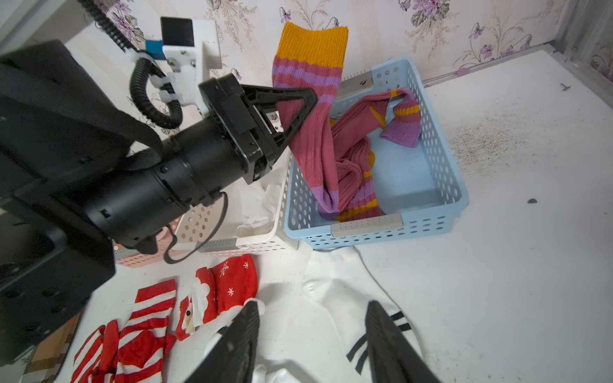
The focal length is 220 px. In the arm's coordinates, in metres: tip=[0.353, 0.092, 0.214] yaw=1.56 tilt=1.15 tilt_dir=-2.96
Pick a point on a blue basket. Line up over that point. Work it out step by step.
Blue basket: pixel (420, 188)
Going straight down, the gripper lands at: (381, 345)
Gap right in the picture ≈ 0.093 m
Gap up in the picture ≈ 0.183 m
Picture right, in the arm's axes = (cos(yaw), sin(yaw)) = (cos(1.56), sin(1.56)) = (0.011, 1.000)
Picture up, in the arm's axes = (-sin(yaw), cos(yaw)) = (-1.000, 0.011)
Move = gap right × picture right + gap up × picture up = 0.093 × (0.011, 1.000) + 0.183 × (-1.000, 0.011) = (-0.182, 0.095) m
Target = tip + move = (0.353, 0.092) + (-0.182, 0.095) = (0.171, 0.187) m
Length of the move = √((-0.182)² + 0.095²) = 0.205 m
Lined up already (within 0.02 m)? 0.205 ≥ 0.02, so no
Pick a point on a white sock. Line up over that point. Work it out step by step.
White sock: pixel (339, 285)
Going straight down, the gripper lands at: (381, 345)
Gap right in the picture ≈ -0.043 m
Gap up in the picture ≈ 0.066 m
Picture right, in the arm's axes = (cos(yaw), sin(yaw)) = (cos(1.56), sin(1.56)) = (0.011, 1.000)
Picture up, in the arm's axes = (-sin(yaw), cos(yaw)) = (-1.000, 0.011)
Move = gap right × picture right + gap up × picture up = -0.043 × (0.011, 1.000) + 0.066 × (-1.000, 0.011) = (-0.066, -0.042) m
Target = tip + move = (0.353, 0.092) + (-0.066, -0.042) = (0.287, 0.050) m
Length of the move = √((-0.066)² + (-0.042)²) = 0.078 m
Lined up already (within 0.02 m)? 0.078 ≥ 0.02, so no
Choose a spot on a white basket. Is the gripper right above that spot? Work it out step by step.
White basket: pixel (199, 221)
Going straight down, the gripper lands at: (381, 345)
Gap right in the picture ≈ -0.298 m
Gap up in the picture ≈ 0.188 m
Picture right, in the arm's axes = (cos(yaw), sin(yaw)) = (cos(1.56), sin(1.56)) = (0.011, 1.000)
Picture up, in the arm's axes = (-sin(yaw), cos(yaw)) = (-1.000, 0.011)
Move = gap right × picture right + gap up × picture up = -0.298 × (0.011, 1.000) + 0.188 × (-1.000, 0.011) = (-0.191, -0.296) m
Target = tip + move = (0.353, 0.092) + (-0.191, -0.296) = (0.162, -0.204) m
Length of the move = √((-0.191)² + (-0.296)²) = 0.352 m
Lined up (within 0.02 m)? 0.352 ≥ 0.02, so no
